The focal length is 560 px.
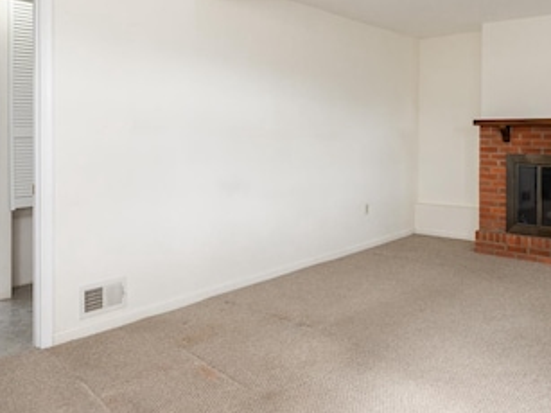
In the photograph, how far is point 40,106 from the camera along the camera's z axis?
3.33 meters

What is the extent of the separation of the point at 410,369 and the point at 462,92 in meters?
4.06

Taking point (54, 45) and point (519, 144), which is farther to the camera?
point (519, 144)

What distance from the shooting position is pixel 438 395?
268 centimetres

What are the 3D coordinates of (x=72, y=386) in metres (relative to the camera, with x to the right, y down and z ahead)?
(-0.97, 0.86, 2.99)

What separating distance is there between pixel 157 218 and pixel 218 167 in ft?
2.09

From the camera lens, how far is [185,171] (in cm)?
410

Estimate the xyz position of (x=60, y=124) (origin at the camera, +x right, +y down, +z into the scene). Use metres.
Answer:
(-1.25, -0.49, 3.41)

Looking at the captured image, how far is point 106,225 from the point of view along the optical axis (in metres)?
3.70

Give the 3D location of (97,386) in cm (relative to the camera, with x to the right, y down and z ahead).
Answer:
(-85, 86, 297)

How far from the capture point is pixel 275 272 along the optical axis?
4891 mm

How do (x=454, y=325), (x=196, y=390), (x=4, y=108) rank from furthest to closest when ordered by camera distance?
(x=4, y=108) > (x=454, y=325) > (x=196, y=390)

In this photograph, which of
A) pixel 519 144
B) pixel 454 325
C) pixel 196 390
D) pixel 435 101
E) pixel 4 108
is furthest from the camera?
pixel 435 101

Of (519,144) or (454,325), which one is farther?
(519,144)

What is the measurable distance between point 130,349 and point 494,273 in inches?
120

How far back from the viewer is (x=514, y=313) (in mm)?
3771

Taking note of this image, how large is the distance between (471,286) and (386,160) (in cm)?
206

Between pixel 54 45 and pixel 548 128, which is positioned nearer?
pixel 54 45

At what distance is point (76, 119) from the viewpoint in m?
3.47

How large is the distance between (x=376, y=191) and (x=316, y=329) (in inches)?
106

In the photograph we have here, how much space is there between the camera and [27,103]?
180 inches

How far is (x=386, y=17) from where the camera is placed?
531 centimetres

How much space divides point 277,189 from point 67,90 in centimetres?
198
